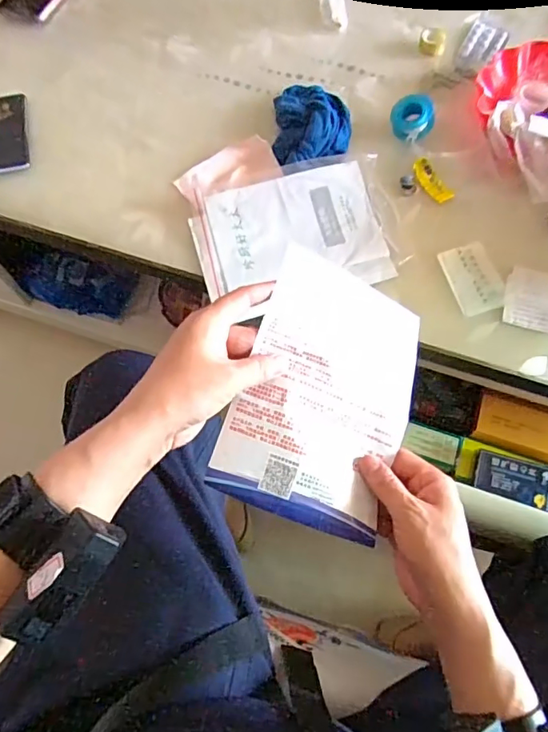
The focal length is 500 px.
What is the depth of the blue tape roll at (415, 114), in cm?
64.0
